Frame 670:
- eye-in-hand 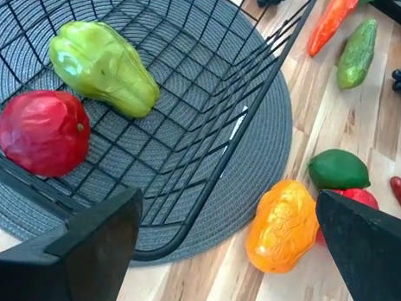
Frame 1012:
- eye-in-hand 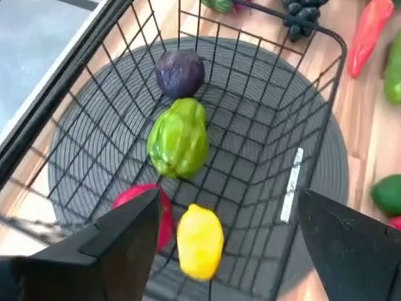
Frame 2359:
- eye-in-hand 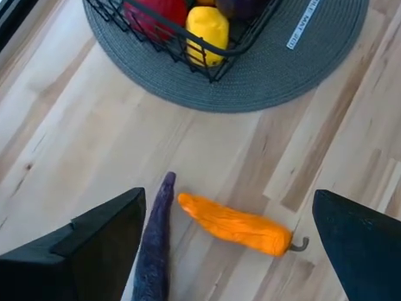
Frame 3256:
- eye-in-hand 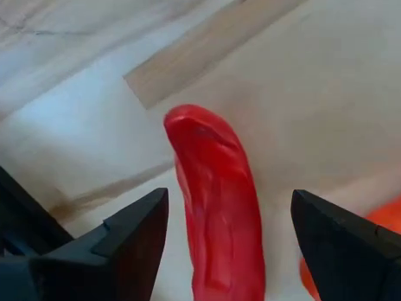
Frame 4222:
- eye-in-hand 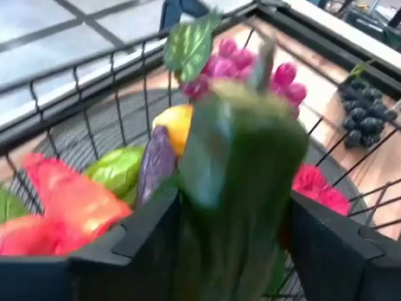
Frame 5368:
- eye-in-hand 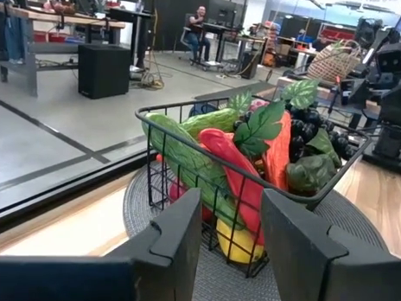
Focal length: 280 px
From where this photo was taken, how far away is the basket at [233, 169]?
23.5 centimeters
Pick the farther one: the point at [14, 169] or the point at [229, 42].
the point at [229, 42]
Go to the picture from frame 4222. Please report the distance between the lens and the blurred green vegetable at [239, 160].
8.1 centimeters
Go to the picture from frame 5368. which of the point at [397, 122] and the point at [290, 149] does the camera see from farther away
the point at [397, 122]
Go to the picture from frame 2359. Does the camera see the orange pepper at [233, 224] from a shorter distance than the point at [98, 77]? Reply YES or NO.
YES
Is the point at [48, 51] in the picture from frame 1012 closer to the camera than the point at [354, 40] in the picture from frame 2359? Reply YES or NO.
NO
